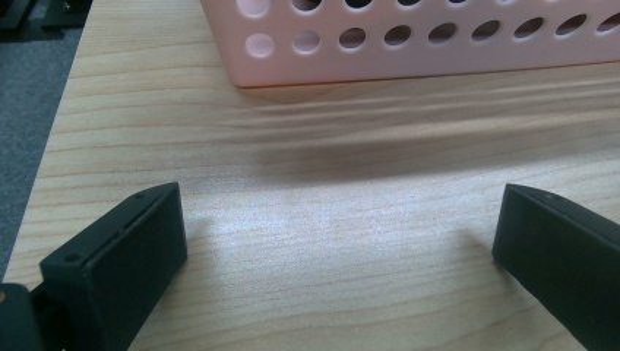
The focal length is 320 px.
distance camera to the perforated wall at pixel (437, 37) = 157mm
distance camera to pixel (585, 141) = 153mm
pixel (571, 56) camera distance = 173mm
